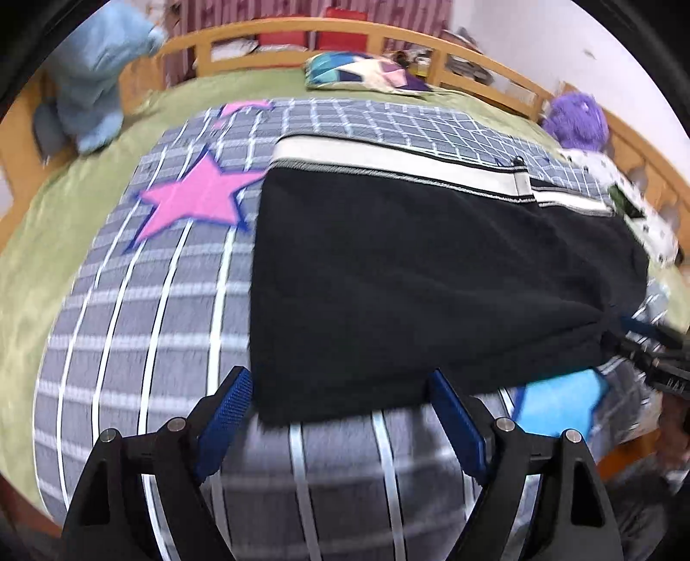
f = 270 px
The z-distance from the camera to the grey checked blanket seen at 142,328 is 13.6 cm.
The estimated depth of the pink star seen at 194,199 from the camera is 21.9 cm.
The spot at 481,110 is at a depth of 69.9 cm.
The camera is separated from the spot at 163,218 by 20.0 cm.
Between the spot at 459,118 and the spot at 127,227, the one that lies farther from the camera is the spot at 459,118.
Measured from the camera, the spot at 477,259 is 19.0 cm away.
For the spot at 295,511 versus the spot at 478,335, closer to the camera is the spot at 295,511.
